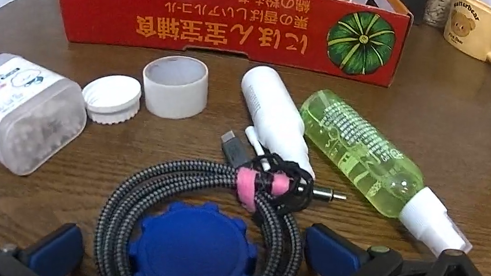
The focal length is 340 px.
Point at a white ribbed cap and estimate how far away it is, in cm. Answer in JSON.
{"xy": [423, 216], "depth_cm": 13.7}
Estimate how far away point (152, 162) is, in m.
0.198
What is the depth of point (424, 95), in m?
0.269
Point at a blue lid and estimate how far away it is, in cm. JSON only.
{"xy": [193, 260], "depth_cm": 13.1}
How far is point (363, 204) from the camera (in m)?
0.173
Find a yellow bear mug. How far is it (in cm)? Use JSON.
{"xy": [476, 27], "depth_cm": 33.8}
